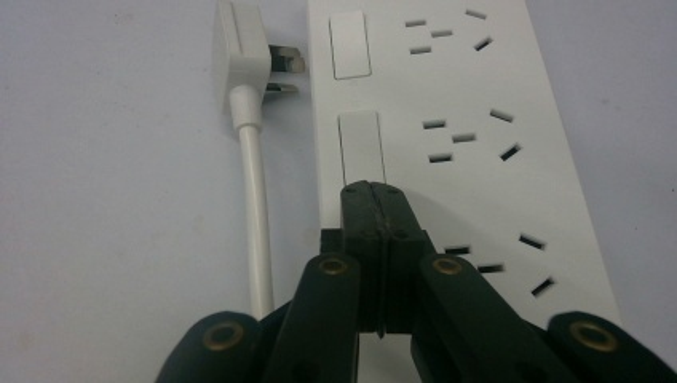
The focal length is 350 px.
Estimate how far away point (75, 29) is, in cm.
18.3
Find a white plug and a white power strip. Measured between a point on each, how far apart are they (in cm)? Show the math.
White plug: at (245, 59), depth ≈ 12.5 cm
White power strip: at (438, 123), depth ≈ 12.2 cm
Gap across the image ≈ 7.3 cm
Depth gap = 12.5 - 12.2 = 0.3 cm
Total distance = √(gap across the image² + depth gap²) = √(7.3² + 0.3²) = 7.3 cm
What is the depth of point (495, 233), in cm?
10.8
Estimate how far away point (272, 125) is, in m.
0.155
